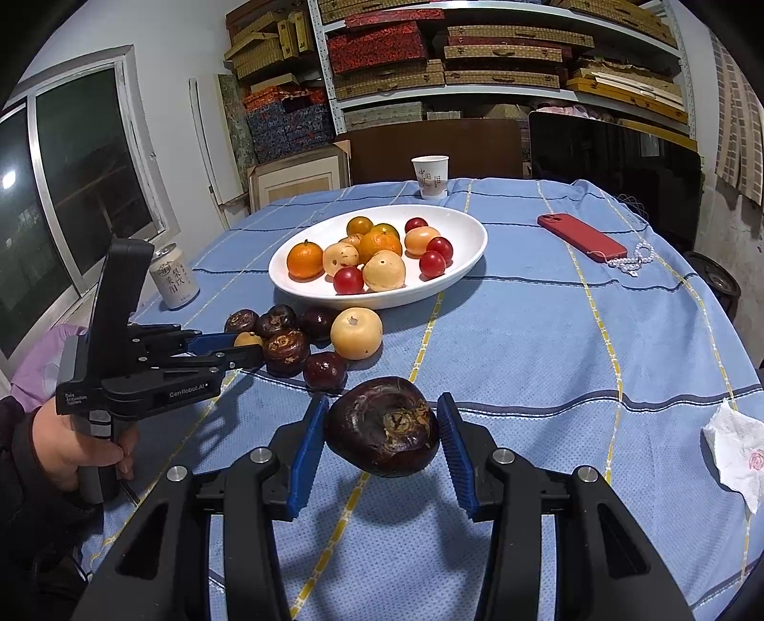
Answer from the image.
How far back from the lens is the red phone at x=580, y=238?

approx. 13.0 in

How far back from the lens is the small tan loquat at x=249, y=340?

approx. 9.5 in

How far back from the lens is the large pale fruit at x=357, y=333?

approx. 8.6 in

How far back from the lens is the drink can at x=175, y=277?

approx. 13.8 in

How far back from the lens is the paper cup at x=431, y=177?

approx. 19.9 in

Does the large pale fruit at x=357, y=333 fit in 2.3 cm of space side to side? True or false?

false

